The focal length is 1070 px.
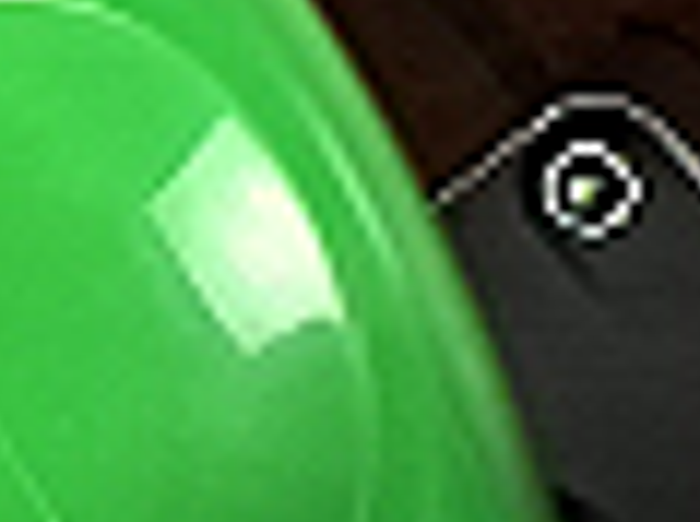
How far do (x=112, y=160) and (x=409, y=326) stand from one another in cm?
7.8

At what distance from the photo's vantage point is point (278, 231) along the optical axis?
0.513ft

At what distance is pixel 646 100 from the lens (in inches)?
25.98

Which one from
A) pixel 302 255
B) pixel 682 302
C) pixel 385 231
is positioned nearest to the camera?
pixel 385 231

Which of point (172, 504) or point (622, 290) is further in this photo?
point (622, 290)

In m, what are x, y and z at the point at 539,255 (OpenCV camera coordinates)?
(0.116, -0.005, 0.680)

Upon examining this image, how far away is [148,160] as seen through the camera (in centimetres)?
15.8

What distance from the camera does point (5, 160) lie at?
6.42 inches

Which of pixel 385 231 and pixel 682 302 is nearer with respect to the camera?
pixel 385 231

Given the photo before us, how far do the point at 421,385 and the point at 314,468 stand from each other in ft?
0.17

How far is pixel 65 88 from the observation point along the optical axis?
0.517 feet

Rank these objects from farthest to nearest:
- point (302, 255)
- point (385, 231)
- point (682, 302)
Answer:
point (682, 302), point (302, 255), point (385, 231)

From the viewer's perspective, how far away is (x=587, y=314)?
676mm

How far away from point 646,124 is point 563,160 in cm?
5.2

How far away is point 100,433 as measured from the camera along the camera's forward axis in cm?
16.4

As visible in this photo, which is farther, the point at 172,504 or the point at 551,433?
the point at 551,433

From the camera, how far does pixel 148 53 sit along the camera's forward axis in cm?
15.4

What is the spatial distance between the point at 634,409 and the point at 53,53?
576 mm

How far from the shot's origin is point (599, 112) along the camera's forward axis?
2.170 ft

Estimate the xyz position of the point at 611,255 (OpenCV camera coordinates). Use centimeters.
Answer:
(15.4, -0.5, 65.9)

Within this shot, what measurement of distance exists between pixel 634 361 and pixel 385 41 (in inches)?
17.14

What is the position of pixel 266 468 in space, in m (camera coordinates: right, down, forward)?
(-0.012, 0.029, 0.153)

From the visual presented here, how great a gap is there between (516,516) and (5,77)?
10.1cm
